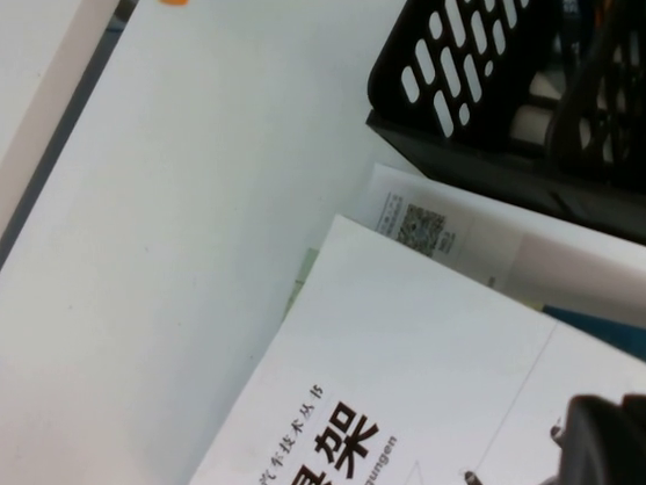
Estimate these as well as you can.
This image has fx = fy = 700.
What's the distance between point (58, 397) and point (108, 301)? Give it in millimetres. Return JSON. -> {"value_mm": 76}
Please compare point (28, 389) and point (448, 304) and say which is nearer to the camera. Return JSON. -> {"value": "point (448, 304)"}
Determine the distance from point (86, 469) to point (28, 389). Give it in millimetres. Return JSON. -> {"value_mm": 96}
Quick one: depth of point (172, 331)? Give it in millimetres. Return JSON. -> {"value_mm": 460}
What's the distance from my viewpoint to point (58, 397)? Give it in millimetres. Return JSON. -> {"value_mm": 504}
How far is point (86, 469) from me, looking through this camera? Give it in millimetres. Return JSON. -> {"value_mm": 466}
